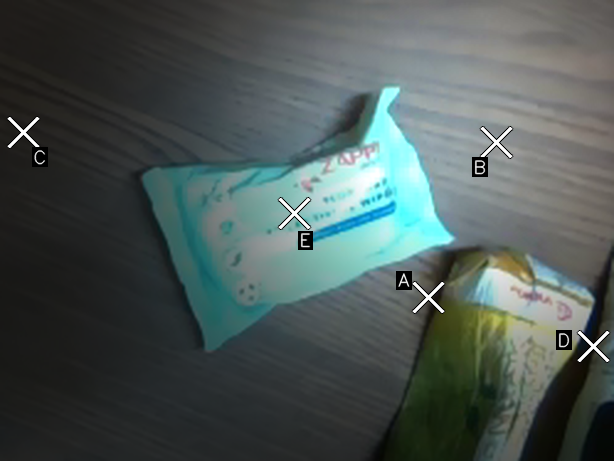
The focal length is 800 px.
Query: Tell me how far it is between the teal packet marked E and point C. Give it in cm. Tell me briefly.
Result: Looks like 12.9 cm.
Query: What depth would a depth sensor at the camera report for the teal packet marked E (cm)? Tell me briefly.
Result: Maybe 35.6 cm.
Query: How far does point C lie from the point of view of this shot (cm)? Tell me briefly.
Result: Estimated at 35.1 cm.
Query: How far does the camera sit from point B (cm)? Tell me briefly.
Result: I'd say 41.7 cm.
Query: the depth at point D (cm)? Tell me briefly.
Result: Around 42.6 cm.
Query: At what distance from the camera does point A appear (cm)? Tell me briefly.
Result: About 40.8 cm from the camera.
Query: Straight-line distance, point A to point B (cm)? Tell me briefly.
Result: The distance is about 8.4 cm.
